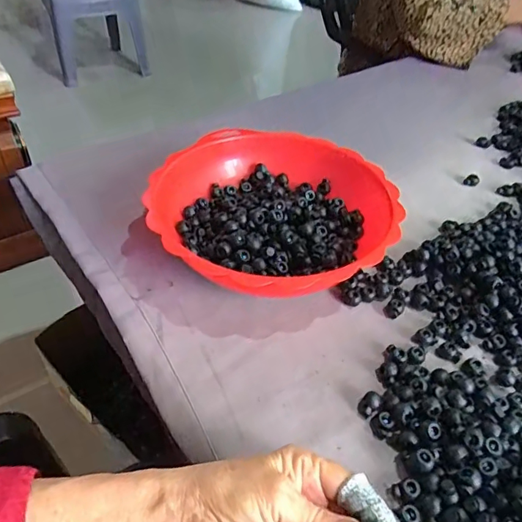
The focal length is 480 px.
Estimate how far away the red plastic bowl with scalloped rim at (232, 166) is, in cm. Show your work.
Edge pixels: (146, 187), (401, 237)
True size ≈ 26.4 cm
Size in pixels = √((401 - 146)² + (237 - 187)²) = 260 px
Depth = focal length × true size / size in pixels = 480 × 26.4 / 260 = 48.7 cm
